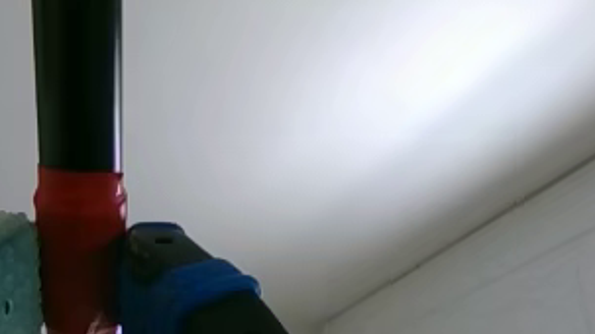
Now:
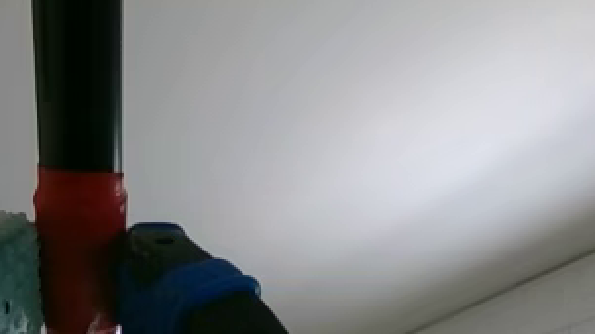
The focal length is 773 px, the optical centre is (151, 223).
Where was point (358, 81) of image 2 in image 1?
[325, 20]
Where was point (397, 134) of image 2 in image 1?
[372, 69]
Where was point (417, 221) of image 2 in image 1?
[403, 154]
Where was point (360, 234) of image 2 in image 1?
[348, 175]
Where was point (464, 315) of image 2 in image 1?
[463, 243]
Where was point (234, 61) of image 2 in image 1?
[197, 15]
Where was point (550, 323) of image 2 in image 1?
[549, 240]
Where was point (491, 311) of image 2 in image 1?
[490, 236]
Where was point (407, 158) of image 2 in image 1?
[385, 92]
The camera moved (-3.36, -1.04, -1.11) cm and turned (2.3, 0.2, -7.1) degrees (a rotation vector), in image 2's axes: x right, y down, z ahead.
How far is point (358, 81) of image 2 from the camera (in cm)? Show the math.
In image 1: (325, 20)
Lens distortion: small
Corrected for the turn = (325, 20) rotated by (-2.3, -0.2, 7.1) degrees = (342, 75)
Disparity in x = 342 - 358 = -16 px
Pixels from centre = 342 - 151 = 191 px
Depth = (focal length * move right - pixels from centre * move ahead) / disparity = (773 * (-3.36) - 191 * (-1.11)) / (-16) = (-2597.28 - (-212.01)) / (-16) = -2385.27 / (-16) = 149.1 cm
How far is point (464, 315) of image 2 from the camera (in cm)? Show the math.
In image 1: (463, 243)
Lens distortion: small
Corrected for the turn = (463, 243) rotated by (-2.3, -0.2, 7.1) degrees = (454, 312)
Disparity in x = 454 - 464 = -10 px
Pixels from centre = 454 - 151 = 303 px
Depth = (focal length * move right - pixels from centre * move ahead) / disparity = (773 * (-3.36) - 303 * (-1.11)) / (-10) = (-2597.28 - (-336.33)) / (-10) = -2260.95 / (-10) = 226.1 cm
